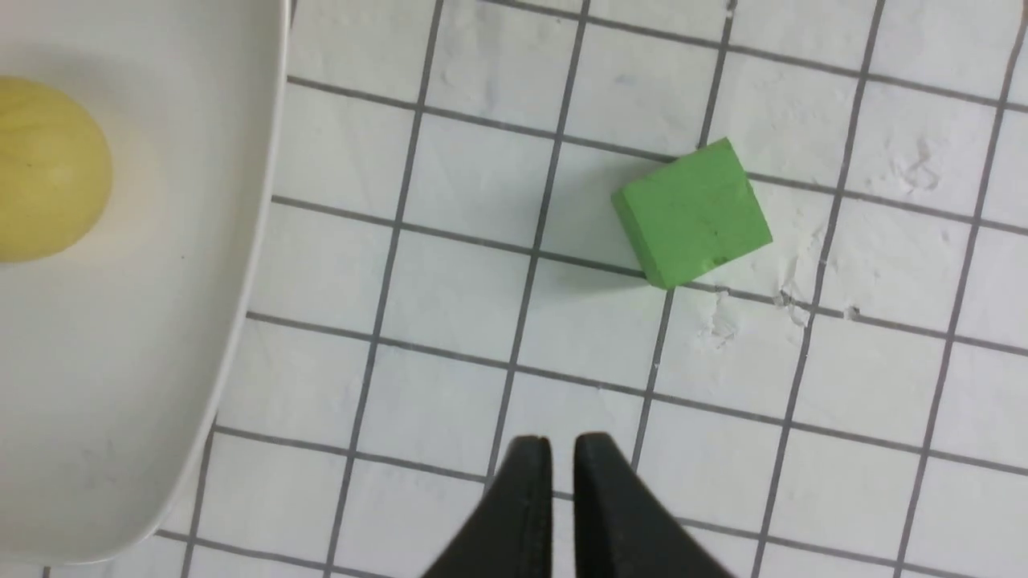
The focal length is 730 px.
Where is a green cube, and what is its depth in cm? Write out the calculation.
Pixel: (691, 215)
Opposite edges: (668, 165), (715, 267)
Size in the image = √((715 − 668)² + (267 − 165)²) = 112 px
Physical size ≈ 3.3 cm
Depth = focal length × physical size / size in the image = 730 × 3.3 / 112 = 21.5 cm
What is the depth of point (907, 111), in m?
0.25
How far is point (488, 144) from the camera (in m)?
0.25
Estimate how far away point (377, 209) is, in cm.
25.0
